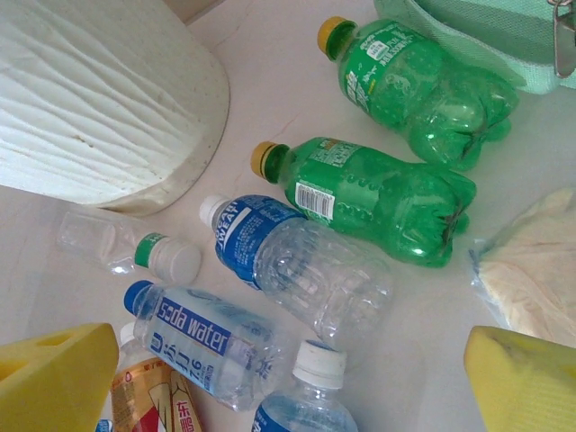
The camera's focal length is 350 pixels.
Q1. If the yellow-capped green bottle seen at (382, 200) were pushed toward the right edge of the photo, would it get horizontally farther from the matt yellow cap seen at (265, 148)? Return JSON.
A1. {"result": "yes"}

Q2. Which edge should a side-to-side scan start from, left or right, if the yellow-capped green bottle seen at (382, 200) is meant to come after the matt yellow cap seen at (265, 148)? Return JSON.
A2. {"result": "left"}

